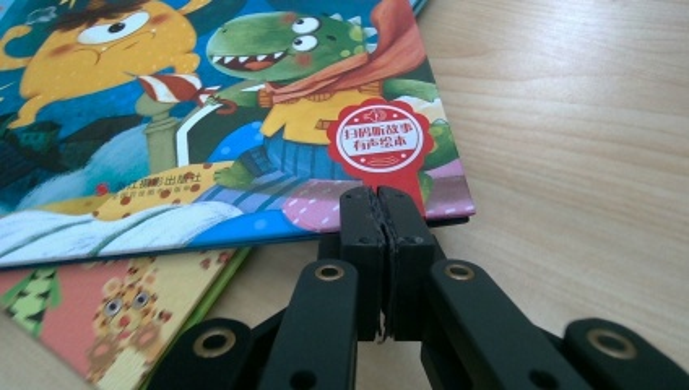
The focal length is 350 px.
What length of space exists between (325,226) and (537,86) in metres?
0.137

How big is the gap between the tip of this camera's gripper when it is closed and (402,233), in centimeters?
3.8

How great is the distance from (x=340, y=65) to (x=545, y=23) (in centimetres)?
12.9

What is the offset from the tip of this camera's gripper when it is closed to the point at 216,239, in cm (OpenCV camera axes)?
(-5.0, 0.8, 0.2)

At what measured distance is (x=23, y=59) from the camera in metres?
0.170

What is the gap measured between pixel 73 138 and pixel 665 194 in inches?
9.15

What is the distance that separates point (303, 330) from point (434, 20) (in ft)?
0.666

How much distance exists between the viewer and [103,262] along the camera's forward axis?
0.122 m

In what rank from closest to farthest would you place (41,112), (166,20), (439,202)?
(439,202), (41,112), (166,20)

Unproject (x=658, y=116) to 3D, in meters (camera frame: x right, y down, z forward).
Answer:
(0.139, -0.035, 0.154)

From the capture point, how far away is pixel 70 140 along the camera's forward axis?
0.139 m

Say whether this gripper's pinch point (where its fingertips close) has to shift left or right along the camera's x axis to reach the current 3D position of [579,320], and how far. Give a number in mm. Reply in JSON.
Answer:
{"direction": "right", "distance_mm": 29}

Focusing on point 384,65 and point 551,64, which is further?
point 551,64

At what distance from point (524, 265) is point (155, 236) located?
0.127m

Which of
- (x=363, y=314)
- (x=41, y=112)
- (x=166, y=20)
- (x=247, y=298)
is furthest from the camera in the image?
(x=166, y=20)

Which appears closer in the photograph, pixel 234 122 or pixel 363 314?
pixel 363 314

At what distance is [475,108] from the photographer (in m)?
0.167

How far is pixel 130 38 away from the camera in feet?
0.560

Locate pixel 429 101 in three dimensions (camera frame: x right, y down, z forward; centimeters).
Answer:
(3.0, -3.2, 12.2)

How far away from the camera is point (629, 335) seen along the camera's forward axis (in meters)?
0.054

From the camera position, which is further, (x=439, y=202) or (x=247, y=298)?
(x=247, y=298)

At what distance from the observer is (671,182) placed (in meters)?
0.137

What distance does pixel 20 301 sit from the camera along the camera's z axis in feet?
0.392

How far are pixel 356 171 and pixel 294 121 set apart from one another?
40 mm

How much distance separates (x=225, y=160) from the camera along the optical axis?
128 mm

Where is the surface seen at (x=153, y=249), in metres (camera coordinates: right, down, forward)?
(-0.062, 0.018, 0.114)

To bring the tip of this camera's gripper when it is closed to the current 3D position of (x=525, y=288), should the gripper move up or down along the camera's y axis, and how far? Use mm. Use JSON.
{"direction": "down", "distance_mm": 26}
